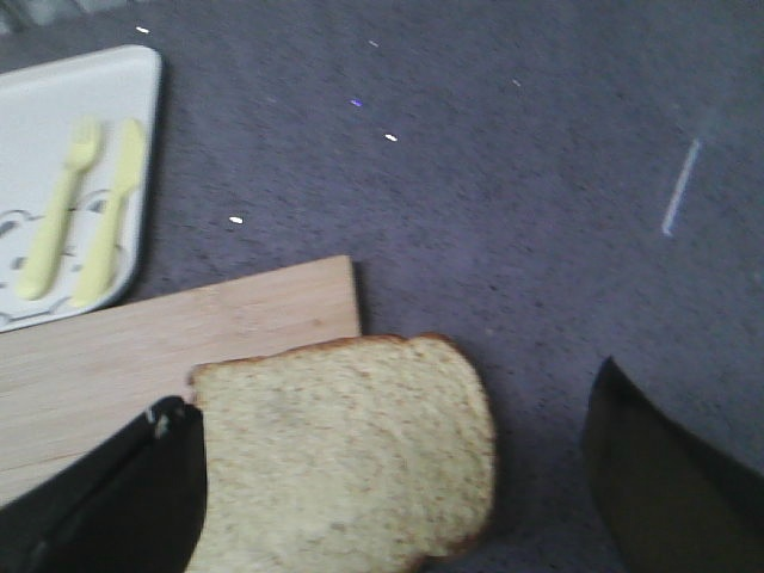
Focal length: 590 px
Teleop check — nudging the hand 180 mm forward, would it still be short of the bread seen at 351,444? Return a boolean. False
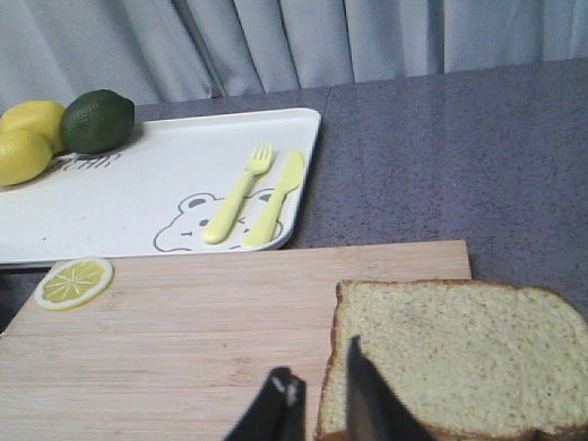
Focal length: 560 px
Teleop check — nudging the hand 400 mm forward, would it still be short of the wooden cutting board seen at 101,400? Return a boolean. False
